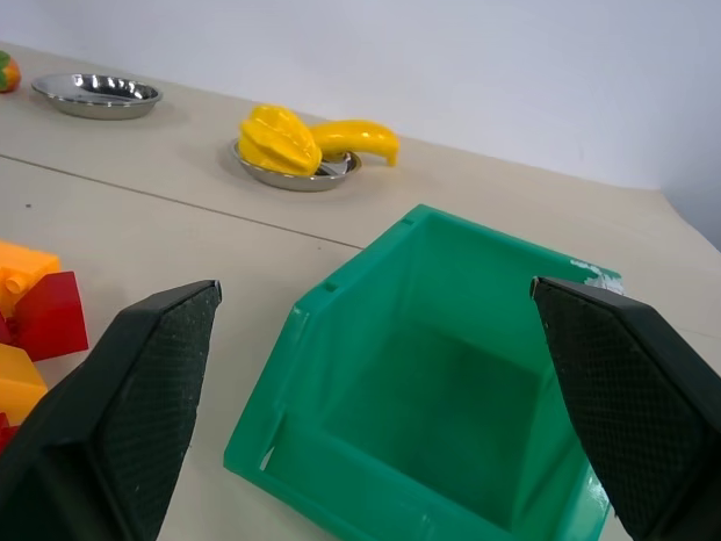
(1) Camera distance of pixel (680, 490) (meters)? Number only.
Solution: 0.061
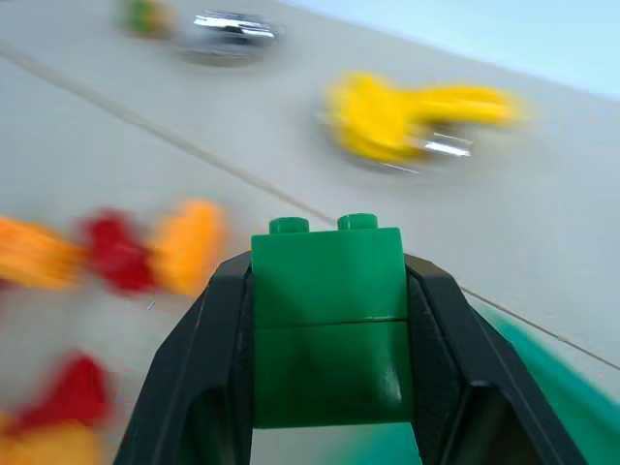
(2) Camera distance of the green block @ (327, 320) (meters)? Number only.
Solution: 0.077
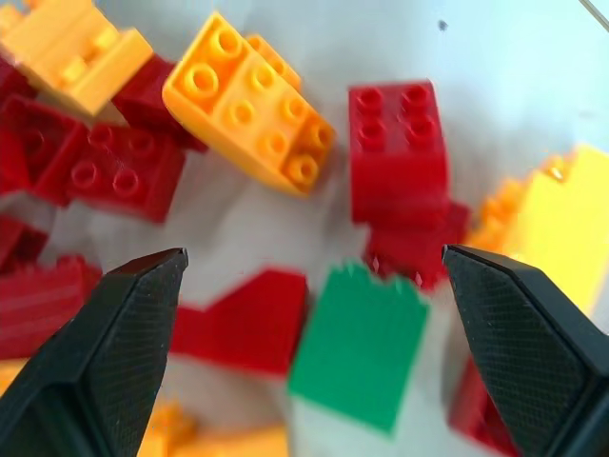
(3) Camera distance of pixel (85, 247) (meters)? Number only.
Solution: 0.134
